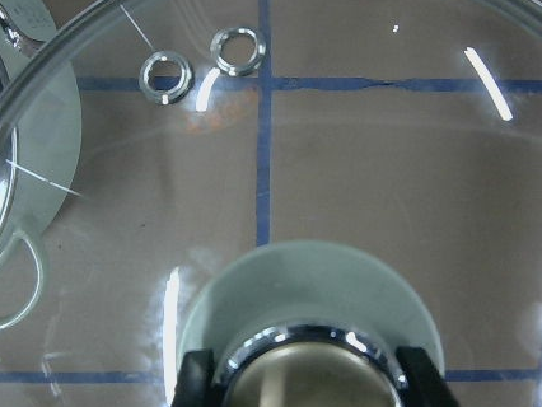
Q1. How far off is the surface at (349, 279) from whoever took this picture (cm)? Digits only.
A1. 16

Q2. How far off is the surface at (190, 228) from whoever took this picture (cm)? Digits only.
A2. 46

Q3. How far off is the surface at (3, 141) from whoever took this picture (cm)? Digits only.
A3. 20

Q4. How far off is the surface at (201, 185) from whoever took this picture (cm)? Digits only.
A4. 45

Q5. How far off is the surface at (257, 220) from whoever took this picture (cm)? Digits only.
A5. 46

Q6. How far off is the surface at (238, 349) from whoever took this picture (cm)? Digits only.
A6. 14

